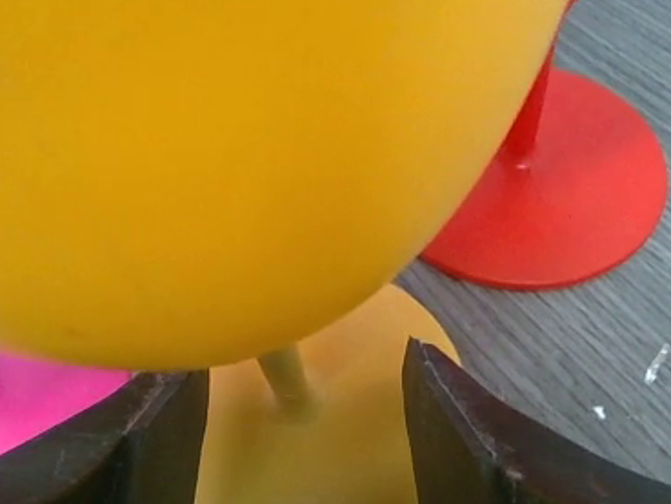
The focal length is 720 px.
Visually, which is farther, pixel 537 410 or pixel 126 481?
pixel 537 410

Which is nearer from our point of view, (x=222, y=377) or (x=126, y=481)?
(x=126, y=481)

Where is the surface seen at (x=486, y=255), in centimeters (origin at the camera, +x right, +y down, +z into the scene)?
(3.6, 0.1, 17.4)

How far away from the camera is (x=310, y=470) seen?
149 millimetres

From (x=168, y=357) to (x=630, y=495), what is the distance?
0.156 ft

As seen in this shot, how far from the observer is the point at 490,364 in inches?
6.33

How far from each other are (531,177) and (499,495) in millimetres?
122

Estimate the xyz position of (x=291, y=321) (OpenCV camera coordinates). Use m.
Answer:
(-0.004, 0.007, 0.071)

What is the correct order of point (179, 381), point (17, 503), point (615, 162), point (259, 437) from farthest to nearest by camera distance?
1. point (615, 162)
2. point (259, 437)
3. point (179, 381)
4. point (17, 503)

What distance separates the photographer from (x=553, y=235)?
175 mm

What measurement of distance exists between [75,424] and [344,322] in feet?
0.27

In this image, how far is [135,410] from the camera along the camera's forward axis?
102 millimetres

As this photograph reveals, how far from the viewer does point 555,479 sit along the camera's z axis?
0.08 metres

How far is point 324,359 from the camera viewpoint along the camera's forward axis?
0.534 ft

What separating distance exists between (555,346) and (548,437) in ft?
0.23

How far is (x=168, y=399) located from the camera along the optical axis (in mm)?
109

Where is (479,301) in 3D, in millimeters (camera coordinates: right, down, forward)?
(34, 12, 170)

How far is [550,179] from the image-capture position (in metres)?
0.18

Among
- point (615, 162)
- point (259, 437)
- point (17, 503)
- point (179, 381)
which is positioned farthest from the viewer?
point (615, 162)

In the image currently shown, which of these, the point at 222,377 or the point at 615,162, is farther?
the point at 615,162

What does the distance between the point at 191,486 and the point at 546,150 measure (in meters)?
0.12

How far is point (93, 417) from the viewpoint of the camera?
0.10 meters

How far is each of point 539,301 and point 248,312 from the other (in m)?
0.12
